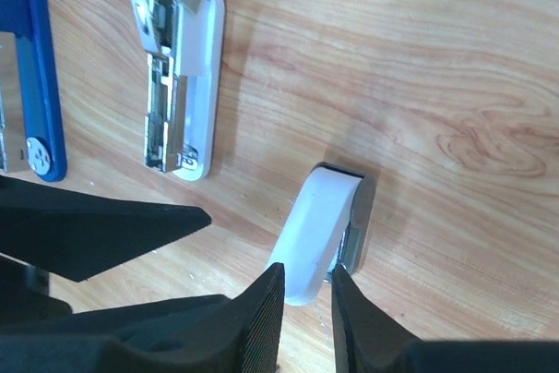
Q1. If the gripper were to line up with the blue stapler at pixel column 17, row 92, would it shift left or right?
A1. Left.

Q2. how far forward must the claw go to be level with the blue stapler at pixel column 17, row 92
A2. Around 15.9 cm.

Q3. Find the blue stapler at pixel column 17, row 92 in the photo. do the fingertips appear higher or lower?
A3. Lower.

